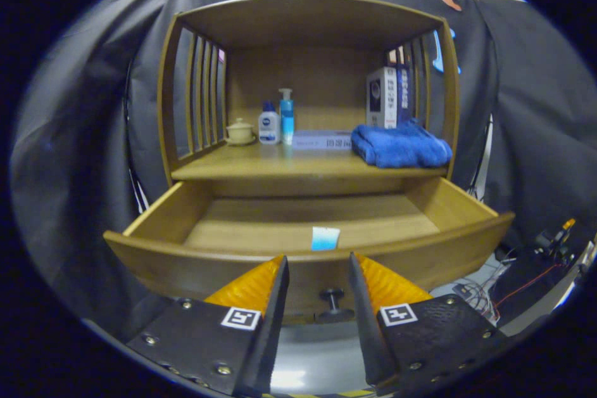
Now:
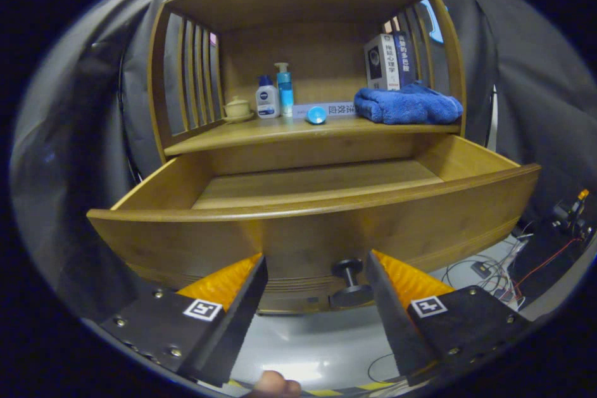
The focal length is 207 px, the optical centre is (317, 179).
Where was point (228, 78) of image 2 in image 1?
[233, 97]
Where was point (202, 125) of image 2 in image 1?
[206, 147]
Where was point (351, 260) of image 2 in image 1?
[335, 290]
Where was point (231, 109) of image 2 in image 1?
[234, 132]
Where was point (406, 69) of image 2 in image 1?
[404, 105]
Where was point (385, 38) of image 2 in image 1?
[388, 72]
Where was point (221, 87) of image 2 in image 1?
[226, 106]
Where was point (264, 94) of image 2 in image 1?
[266, 120]
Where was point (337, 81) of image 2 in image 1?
[337, 110]
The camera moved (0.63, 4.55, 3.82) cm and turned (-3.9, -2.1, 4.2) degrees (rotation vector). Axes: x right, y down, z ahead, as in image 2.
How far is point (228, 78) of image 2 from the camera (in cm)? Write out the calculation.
Same point in image 1: (233, 97)
Lens distortion: too large to triangulate
Depth: about 54.7 cm
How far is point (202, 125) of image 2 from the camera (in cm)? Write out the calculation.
Same point in image 1: (206, 147)
Lens distortion: too large to triangulate
Depth: about 44.4 cm
